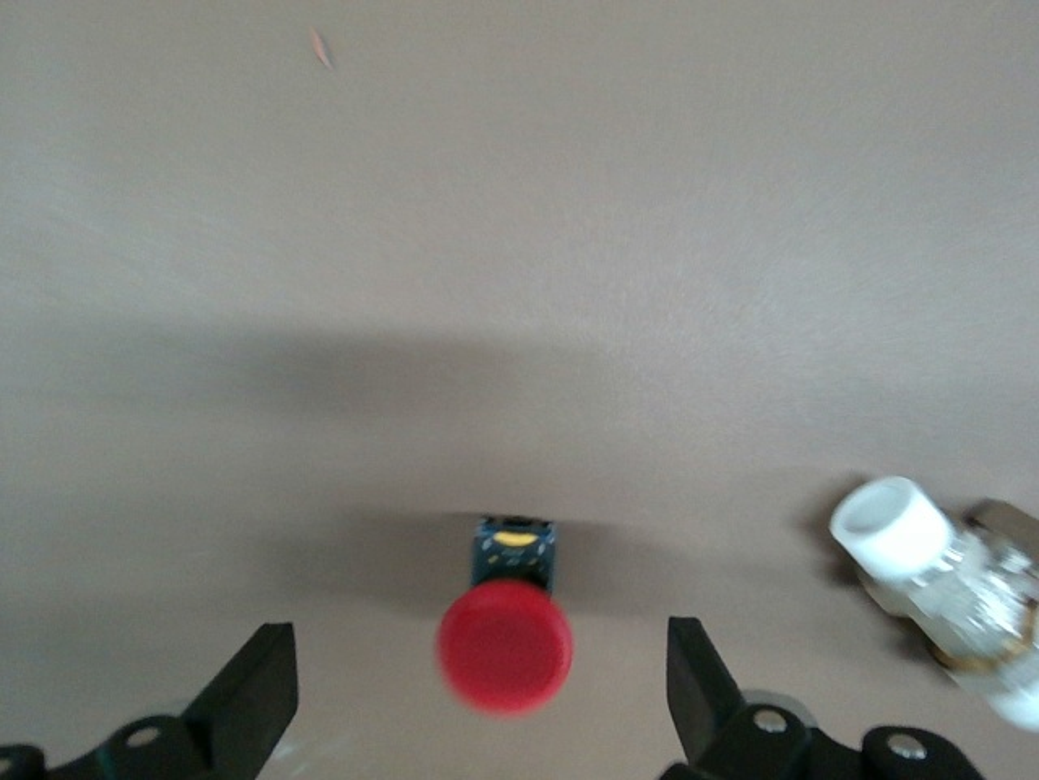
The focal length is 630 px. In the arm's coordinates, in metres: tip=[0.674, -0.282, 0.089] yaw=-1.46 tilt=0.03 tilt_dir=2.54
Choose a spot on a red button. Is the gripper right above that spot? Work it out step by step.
Red button: at (505, 645)
Where the gripper would land: (488, 613)
Error right in the image ≈ 0.005 m
Error up in the image ≈ -0.009 m
Image right, in the arm's axes = (cos(yaw), sin(yaw)) = (cos(-1.46), sin(-1.46)) = (0.111, -0.994)
Image up, in the arm's axes = (-sin(yaw), cos(yaw)) = (0.994, 0.111)
Move = error right × image right + error up × image up = 0.005 × (0.111, -0.994) + (-0.009) × (0.994, 0.111) = (-0.008, -0.006) m
Goal = tip + move = (0.674, -0.282) + (-0.008, -0.006) = (0.666, -0.288) m
Length of the move = √((-0.008)² + (-0.006)²) = 0.010 m
Lined up (within 0.02 m)? 0.010 < 0.02, so yes
